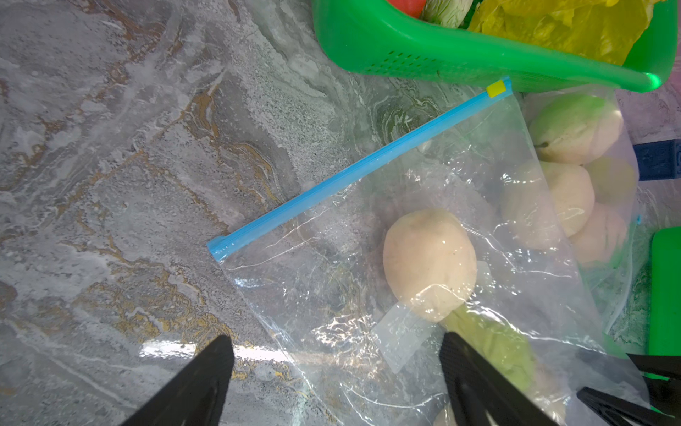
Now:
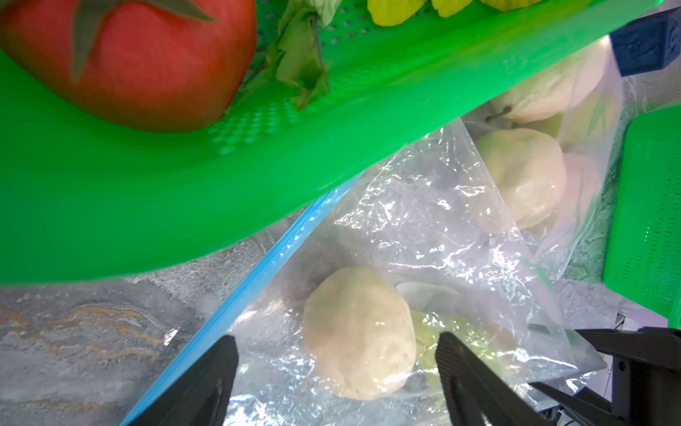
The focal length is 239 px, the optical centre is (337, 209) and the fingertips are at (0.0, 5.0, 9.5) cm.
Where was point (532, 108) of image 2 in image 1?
[564, 145]
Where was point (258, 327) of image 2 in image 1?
[331, 227]
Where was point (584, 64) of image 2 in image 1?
[602, 121]
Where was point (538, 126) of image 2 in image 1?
[569, 165]
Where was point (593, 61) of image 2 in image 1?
[610, 122]
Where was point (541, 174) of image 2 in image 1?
[573, 185]
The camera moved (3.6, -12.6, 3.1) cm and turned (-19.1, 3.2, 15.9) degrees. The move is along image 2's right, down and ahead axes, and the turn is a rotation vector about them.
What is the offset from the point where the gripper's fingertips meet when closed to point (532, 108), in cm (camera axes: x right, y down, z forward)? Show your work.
In image 1: (564, 145)
Lens distortion: small
Corrected for the turn = (564, 145) rotated by (19.1, -3.2, -15.9) degrees = (543, -19)
Shift in y = -19 - 108 = -127 px
Pixels from centre = -19 - 209 = -228 px
Depth = (focal length * move down - pixels from centre * move ahead) / shift = (239 * (-12.6) - (-228) * 3.1) / (-127) = (-3011.4 - (-706.8)) / (-127) = -2304.6 / (-127) = 18.1 cm
Right of the camera ~ 14.8 cm
Down from the camera ~ -7.1 cm
Offset = (right, down, depth) - fingertips = (14.8, -7.1, 18.1) - (0.0, 5.0, 9.5) = (14.8, -12.1, 8.6) cm
Is that point where the fingertips would close? no
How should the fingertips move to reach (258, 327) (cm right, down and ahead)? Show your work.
In image 1: (331, 227)
Lens distortion: small
Corrected for the turn = (331, 227) rotated by (19.1, -3.2, -15.9) degrees = (311, 150)
Shift in y = 150 - 327 = -177 px
Pixels from centre = 150 - 209 = -59 px
Depth = (focal length * move down - pixels from centre * move ahead) / shift = (239 * (-12.6) - (-59) * 3.1) / (-177) = (-3011.4 - (-182.9)) / (-177) = -2828.5 / (-177) = 16.0 cm
Right of the camera ~ -5.3 cm
Down from the camera ~ 7.4 cm
Offset = (right, down, depth) - fingertips = (-5.3, 7.4, 16.0) - (0.0, 5.0, 9.5) = (-5.3, 2.4, 6.5) cm
Is that point where the fingertips would close? no
